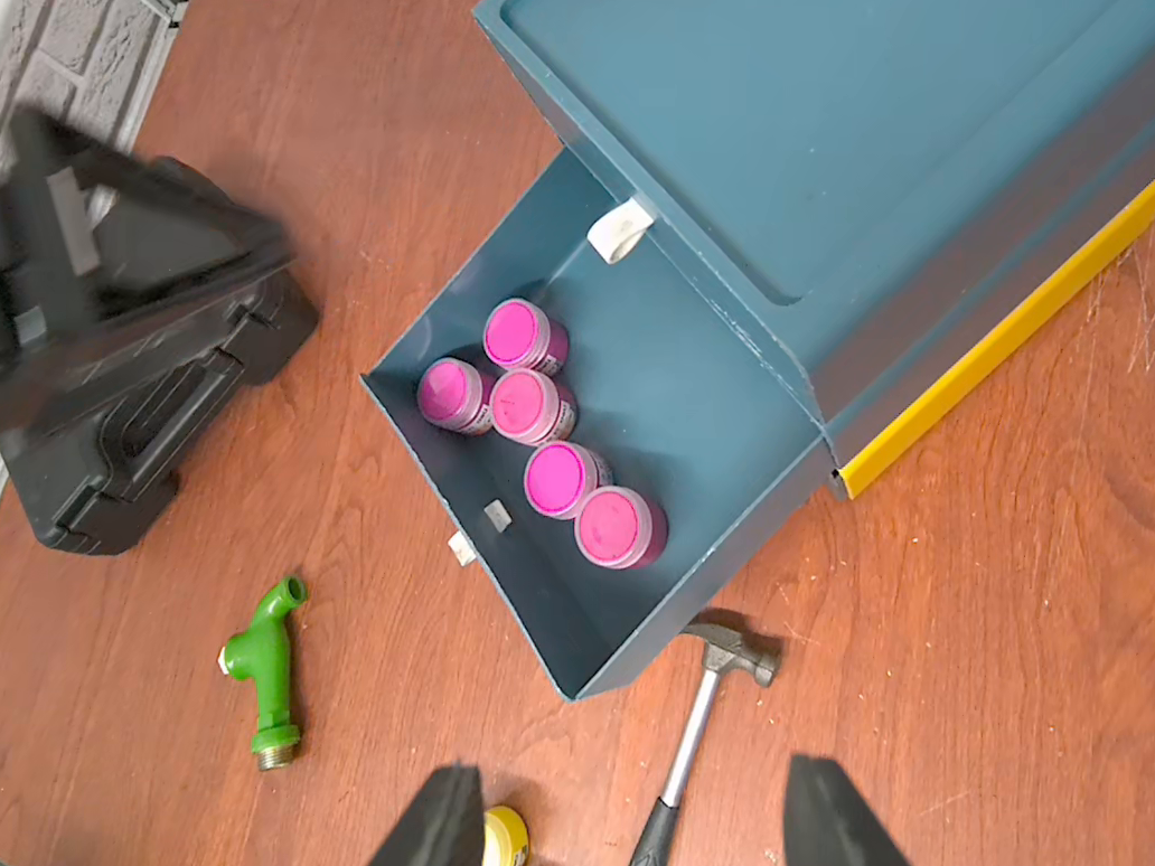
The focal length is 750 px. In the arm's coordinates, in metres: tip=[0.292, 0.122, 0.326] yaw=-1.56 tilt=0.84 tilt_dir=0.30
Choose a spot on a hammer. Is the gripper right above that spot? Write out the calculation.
Hammer: at (730, 651)
Spot straight below the gripper: (832, 700)
Error right in the image ≈ -0.049 m
Error up in the image ≈ 0.022 m
Image right, in the arm's axes = (cos(yaw), sin(yaw)) = (cos(-1.56), sin(-1.56)) = (0.011, -1.000)
Image up, in the arm's axes = (-sin(yaw), cos(yaw)) = (1.000, 0.011)
Move = error right · image right + error up · image up = -0.049 · (0.011, -1.000) + 0.022 · (1.000, 0.011) = (0.021, 0.049) m
New position = tip + move = (0.292, 0.122) + (0.021, 0.049) = (0.313, 0.171) m
Distance to move = √(0.021² + 0.049²) = 0.053 m
Lined up (within 0.02 m)? 0.053 ≥ 0.02, so no
